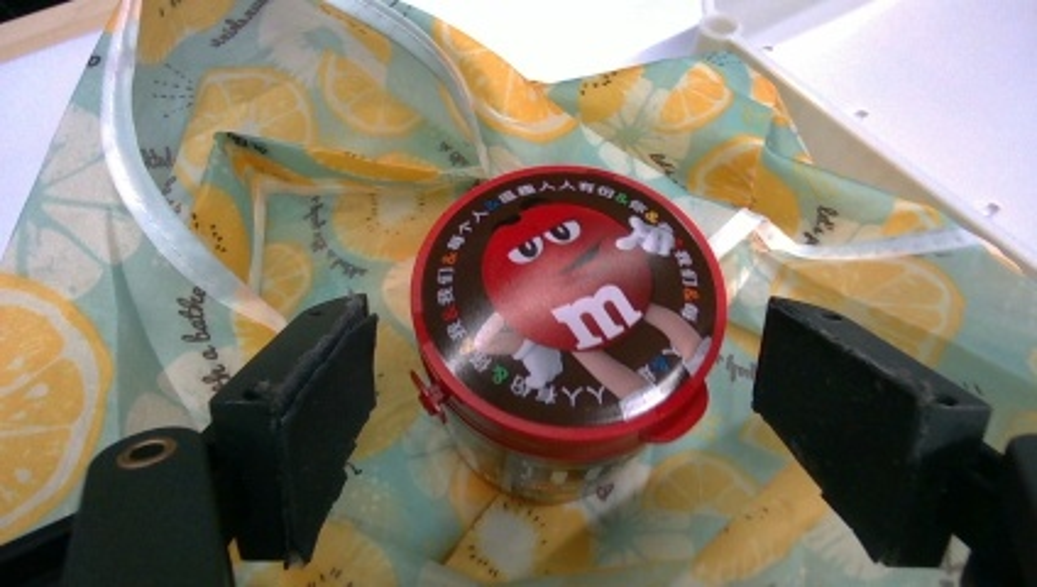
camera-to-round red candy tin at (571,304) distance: 4 inches
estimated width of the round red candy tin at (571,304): 3 inches
